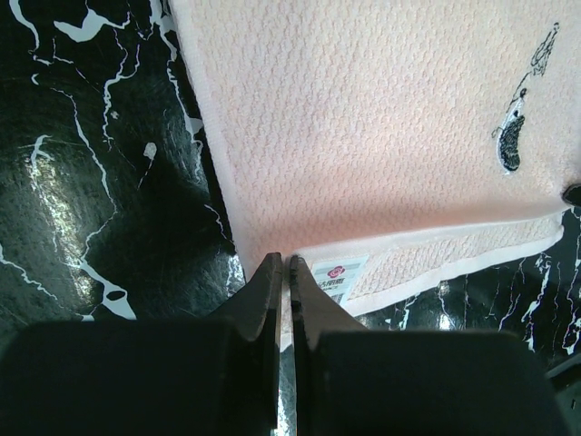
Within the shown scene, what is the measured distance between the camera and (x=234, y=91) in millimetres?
146

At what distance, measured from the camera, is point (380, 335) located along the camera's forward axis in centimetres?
3.8

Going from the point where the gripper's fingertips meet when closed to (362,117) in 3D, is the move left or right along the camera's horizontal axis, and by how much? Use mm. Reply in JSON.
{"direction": "right", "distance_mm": 36}

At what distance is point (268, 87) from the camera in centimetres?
15.0

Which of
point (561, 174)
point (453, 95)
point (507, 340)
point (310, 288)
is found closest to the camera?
point (507, 340)

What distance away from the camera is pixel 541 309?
0.951 ft

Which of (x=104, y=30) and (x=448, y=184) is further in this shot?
(x=448, y=184)

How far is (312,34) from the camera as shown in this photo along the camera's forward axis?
0.150m

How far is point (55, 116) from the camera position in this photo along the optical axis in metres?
0.130

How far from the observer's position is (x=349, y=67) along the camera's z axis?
16.1 cm

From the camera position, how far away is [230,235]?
16.9 centimetres

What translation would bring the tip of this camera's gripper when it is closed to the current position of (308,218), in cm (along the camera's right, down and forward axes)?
(1.0, -2.1, 2.5)

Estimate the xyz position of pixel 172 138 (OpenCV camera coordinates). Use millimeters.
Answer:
(-50, -35, 148)

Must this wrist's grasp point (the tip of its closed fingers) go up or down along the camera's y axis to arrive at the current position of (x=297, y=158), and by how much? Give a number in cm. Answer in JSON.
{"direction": "up", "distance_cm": 4.8}

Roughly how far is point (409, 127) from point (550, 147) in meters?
0.117

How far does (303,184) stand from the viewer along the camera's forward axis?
0.553 ft

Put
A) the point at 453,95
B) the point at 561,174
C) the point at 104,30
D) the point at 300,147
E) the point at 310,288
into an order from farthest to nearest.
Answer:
the point at 561,174 > the point at 453,95 > the point at 300,147 > the point at 104,30 > the point at 310,288

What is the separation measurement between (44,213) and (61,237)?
0.036ft

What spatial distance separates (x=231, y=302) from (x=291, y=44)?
112 mm

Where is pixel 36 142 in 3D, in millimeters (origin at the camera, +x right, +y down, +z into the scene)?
(-95, -29, 130)

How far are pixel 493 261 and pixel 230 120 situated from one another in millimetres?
204

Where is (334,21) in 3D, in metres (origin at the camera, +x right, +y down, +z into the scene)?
(0.018, -0.086, 0.152)

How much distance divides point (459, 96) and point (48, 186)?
200mm

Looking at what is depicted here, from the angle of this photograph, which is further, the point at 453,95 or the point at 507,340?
the point at 453,95

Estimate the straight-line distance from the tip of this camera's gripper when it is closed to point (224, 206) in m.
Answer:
0.042

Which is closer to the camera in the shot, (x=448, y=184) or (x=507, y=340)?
(x=507, y=340)

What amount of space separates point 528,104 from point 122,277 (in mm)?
245
